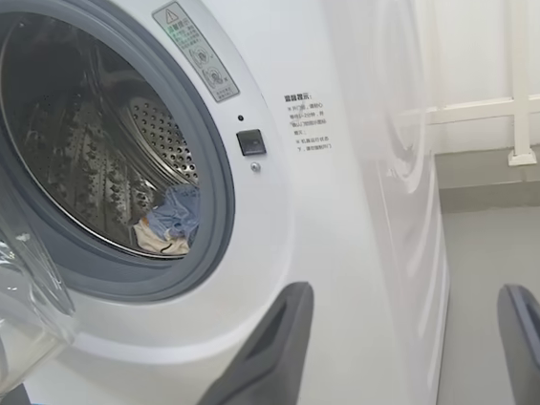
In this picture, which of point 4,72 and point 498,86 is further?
point 498,86

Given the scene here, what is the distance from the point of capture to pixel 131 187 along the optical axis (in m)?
0.73

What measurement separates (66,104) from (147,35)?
0.36m

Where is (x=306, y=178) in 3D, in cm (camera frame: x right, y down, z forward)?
(3.0, -2.0, 40.6)

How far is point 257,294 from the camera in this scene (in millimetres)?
509

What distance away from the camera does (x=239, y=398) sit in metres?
0.08

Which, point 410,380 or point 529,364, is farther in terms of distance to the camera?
point 410,380

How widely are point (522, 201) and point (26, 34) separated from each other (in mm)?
1024

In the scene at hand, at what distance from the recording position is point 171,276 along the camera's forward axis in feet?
1.77

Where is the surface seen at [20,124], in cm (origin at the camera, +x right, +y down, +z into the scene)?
(-29.4, -9.0, 66.6)

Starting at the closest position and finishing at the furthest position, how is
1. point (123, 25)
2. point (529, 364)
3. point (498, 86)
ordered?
point (529, 364), point (123, 25), point (498, 86)

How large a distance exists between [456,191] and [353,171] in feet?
2.86

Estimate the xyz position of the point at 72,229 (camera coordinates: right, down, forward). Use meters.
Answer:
(-0.242, 0.038, 0.664)

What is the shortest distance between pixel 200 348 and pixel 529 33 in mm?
1076

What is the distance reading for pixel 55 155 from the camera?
707 millimetres

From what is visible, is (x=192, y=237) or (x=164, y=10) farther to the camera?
(x=192, y=237)

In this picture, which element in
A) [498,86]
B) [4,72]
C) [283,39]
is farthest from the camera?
[498,86]

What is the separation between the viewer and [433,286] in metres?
0.68

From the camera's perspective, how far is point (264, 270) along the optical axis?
49.1cm

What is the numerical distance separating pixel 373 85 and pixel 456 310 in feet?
1.81

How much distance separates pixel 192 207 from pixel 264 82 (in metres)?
0.31

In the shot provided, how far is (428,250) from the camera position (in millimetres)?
649

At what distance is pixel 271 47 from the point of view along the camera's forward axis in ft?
1.21
